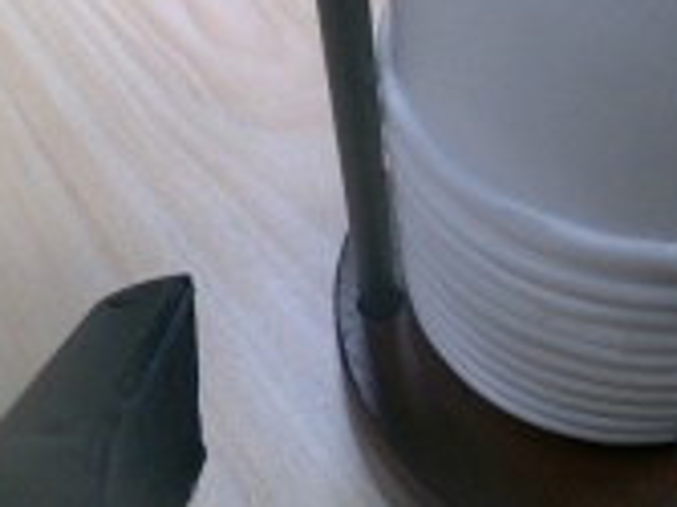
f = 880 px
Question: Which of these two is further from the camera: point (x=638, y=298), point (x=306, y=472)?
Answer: point (x=306, y=472)

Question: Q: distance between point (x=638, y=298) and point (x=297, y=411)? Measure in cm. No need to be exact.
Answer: 8

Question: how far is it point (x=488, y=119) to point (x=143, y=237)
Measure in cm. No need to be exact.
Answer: 10

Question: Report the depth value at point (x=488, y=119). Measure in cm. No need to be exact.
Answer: 11

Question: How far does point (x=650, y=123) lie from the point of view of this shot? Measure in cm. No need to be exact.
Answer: 10

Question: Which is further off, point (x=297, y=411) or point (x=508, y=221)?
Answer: point (x=297, y=411)

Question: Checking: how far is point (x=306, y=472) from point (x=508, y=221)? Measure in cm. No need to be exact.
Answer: 6

